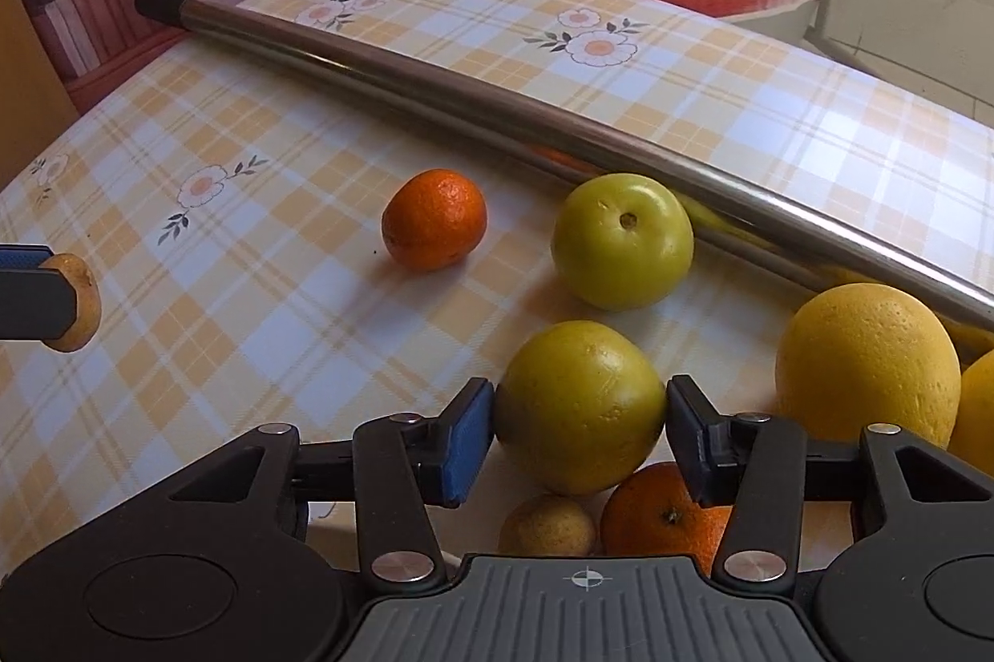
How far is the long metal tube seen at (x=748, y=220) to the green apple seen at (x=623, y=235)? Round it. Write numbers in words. Two inches
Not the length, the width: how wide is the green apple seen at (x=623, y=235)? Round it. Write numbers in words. Two inches
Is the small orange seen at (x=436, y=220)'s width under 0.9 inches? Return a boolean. False
